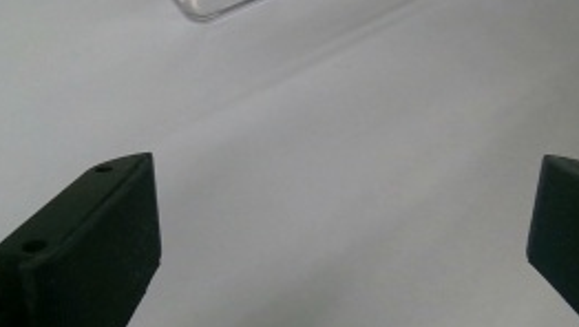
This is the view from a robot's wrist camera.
distant one of the surface at <275, 323>, the surface at <275, 9> ... surface at <275, 9>
the surface at <264, 93> vs the surface at <49, 277> nearer camera ... surface at <49, 277>
viewer distance to the surface at <80, 290> (cm) ... 7.1
depth to the surface at <237, 113> (cm) ... 19.6
Distance (the surface at <264, 93>, the surface at <275, 9>) (cm) ... 4.8
